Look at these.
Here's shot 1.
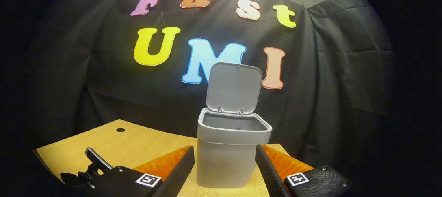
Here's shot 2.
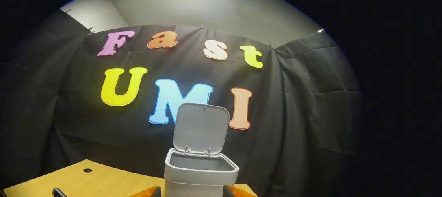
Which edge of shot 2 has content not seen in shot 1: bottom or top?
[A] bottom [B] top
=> [B]
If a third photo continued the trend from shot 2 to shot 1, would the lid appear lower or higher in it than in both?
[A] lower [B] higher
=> [B]
